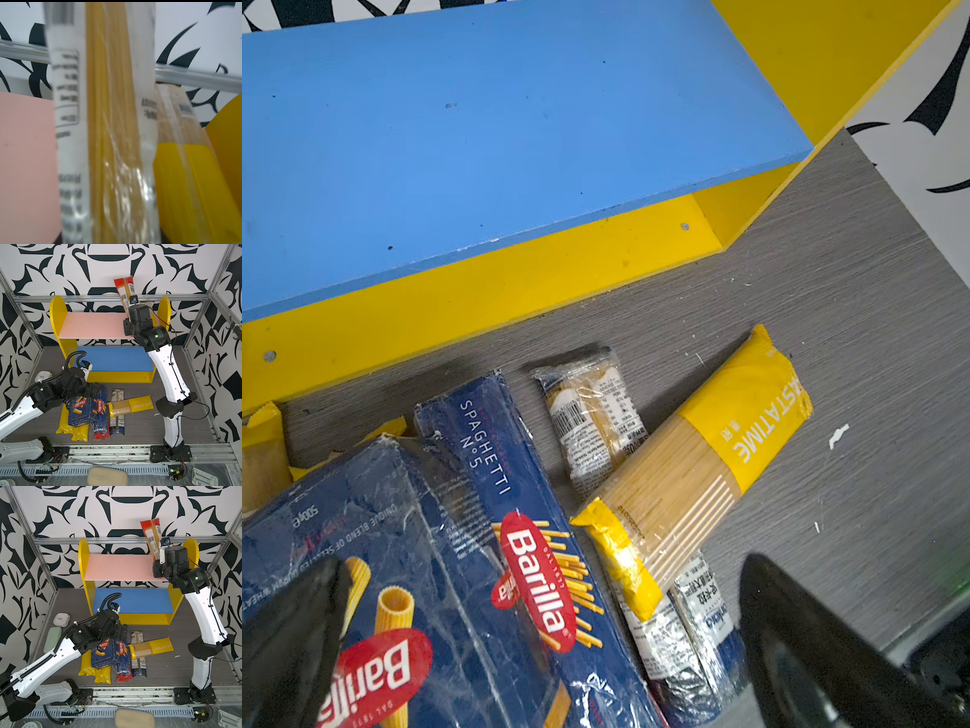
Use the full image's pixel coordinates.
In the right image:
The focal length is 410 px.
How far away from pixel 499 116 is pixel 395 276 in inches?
5.37

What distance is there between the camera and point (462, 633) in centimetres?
19.6

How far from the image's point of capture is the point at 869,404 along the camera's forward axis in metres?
0.478

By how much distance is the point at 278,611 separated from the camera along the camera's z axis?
6.8 centimetres

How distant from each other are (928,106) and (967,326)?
27.8cm

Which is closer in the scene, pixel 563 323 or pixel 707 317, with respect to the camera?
pixel 563 323

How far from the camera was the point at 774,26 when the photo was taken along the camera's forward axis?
1.158 ft

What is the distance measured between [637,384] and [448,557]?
9.55 inches

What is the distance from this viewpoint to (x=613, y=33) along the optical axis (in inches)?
13.30

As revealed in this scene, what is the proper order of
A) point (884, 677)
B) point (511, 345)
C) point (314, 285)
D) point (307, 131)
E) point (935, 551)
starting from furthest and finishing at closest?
point (935, 551) > point (511, 345) > point (307, 131) > point (314, 285) > point (884, 677)

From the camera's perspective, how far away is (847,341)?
1.632 ft

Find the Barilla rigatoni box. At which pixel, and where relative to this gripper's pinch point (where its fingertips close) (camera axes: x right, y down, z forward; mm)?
(383, 568), offset (-103, 55, 111)

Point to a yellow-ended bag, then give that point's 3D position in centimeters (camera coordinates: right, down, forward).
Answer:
[697,473], at (7.0, 8.0, 34.5)

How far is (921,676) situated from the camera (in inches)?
15.51

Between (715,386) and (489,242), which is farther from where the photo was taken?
(715,386)

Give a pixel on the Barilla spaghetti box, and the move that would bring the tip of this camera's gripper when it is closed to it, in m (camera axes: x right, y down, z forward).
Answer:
[508,493], offset (-0.051, 0.036, 0.184)

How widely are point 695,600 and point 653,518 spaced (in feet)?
0.241

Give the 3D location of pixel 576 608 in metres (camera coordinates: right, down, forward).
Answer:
(-0.022, 0.147, 0.269)

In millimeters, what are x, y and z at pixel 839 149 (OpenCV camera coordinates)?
(308, -272, 603)

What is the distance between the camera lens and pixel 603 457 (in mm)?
344
